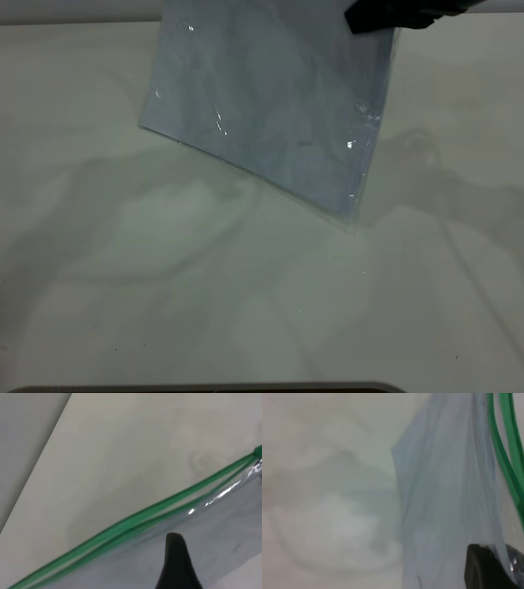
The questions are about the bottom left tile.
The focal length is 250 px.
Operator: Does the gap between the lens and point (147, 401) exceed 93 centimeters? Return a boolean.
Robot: False
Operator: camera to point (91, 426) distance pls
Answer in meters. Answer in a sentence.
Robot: The distance between the lens and point (91, 426) is 0.504 meters.
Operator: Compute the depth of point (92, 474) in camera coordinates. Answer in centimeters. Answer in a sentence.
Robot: Along the camera's viewing axis, point (92, 474) is 46.6 centimeters out.
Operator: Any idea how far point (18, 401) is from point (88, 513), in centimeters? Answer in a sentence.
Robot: The real-world distance between point (18, 401) and point (88, 513) is approximately 26.1 centimeters.
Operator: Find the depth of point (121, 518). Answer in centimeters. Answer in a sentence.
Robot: Seen from the camera, point (121, 518) lies at a depth of 42.8 centimeters.
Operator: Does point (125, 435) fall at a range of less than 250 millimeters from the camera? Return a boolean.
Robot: False
